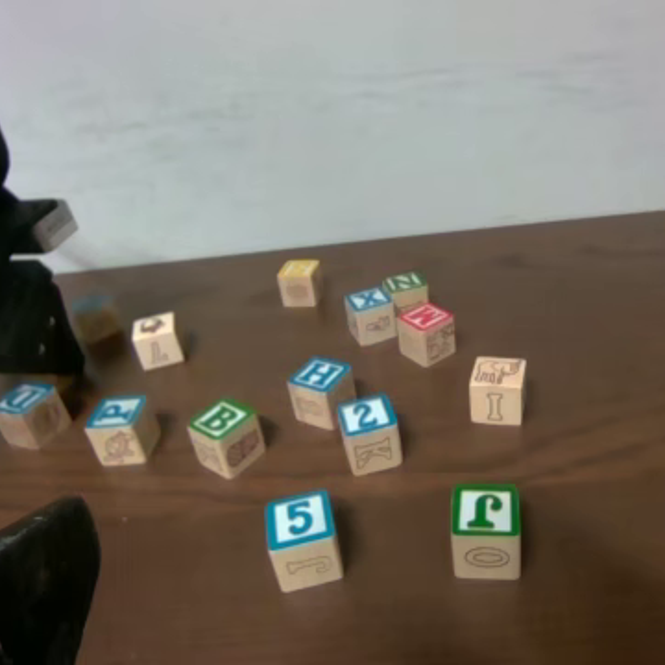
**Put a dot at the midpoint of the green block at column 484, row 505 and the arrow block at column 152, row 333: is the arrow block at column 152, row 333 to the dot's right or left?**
left

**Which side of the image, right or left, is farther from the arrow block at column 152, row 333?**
right

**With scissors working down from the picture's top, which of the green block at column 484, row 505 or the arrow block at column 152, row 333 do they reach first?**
the arrow block

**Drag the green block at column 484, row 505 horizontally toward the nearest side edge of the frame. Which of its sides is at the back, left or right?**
left

